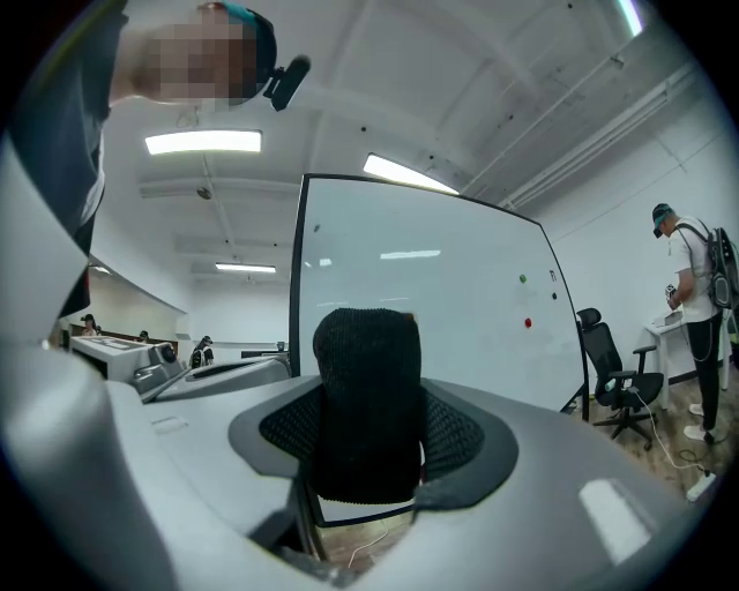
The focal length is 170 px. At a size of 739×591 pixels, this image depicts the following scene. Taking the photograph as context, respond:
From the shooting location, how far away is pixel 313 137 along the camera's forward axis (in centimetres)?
162.3

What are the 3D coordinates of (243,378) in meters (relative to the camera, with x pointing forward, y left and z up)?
(0.102, 0.094, -0.062)

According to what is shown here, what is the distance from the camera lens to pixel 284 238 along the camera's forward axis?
3221 mm

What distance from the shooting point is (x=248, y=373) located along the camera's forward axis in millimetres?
106

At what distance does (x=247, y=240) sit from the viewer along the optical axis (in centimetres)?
304.7

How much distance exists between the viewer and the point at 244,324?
3.56 meters

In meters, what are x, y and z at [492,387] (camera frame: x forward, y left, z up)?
(0.375, -0.317, -0.251)

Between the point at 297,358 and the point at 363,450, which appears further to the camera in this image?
the point at 297,358

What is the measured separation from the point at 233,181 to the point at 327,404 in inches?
120.94

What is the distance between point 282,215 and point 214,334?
126.86 inches

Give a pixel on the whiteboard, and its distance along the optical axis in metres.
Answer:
[427, 287], 0.419 metres

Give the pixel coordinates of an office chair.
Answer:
(619, 387)

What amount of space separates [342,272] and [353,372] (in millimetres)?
302

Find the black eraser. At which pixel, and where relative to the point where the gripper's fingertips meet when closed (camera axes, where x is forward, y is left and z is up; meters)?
(368, 369), offset (-0.011, -0.005, 0.009)

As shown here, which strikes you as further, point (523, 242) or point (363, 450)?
point (523, 242)

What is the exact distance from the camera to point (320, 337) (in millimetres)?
105

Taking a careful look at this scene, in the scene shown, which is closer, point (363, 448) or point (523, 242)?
point (363, 448)

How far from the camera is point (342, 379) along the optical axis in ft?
0.31

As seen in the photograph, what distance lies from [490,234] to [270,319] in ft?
14.57

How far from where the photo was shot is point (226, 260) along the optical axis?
3.24 metres
